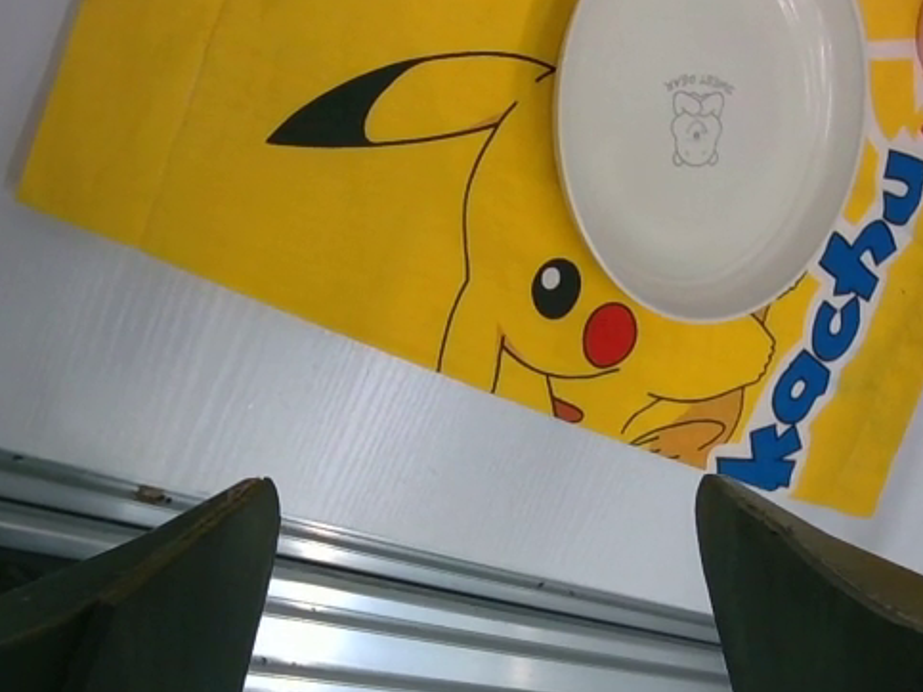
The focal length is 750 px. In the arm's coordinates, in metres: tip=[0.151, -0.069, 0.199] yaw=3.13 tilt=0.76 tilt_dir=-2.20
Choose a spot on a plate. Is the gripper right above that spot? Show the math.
Plate: pixel (709, 121)
Going straight down, the gripper lands at: (269, 338)
Offset right in the picture: about 0.228 m
Offset up in the picture: about 0.092 m
Picture right, in the arm's axes = (cos(yaw), sin(yaw)) = (cos(3.13), sin(3.13)) = (-1.000, 0.012)
Picture up, in the arm's axes = (-sin(yaw), cos(yaw)) = (-0.012, -1.000)
Move = offset right * picture right + offset up * picture up = 0.228 * (-1.000, 0.012) + 0.092 * (-0.012, -1.000) = (-0.229, -0.089) m
Goal = tip + move = (0.151, -0.069) + (-0.229, -0.089) = (-0.078, -0.158) m
Length of the move = sqrt((-0.229)^2 + (-0.089)^2) = 0.246 m
Lined up (within 0.02 m)? 0.246 >= 0.02, so no
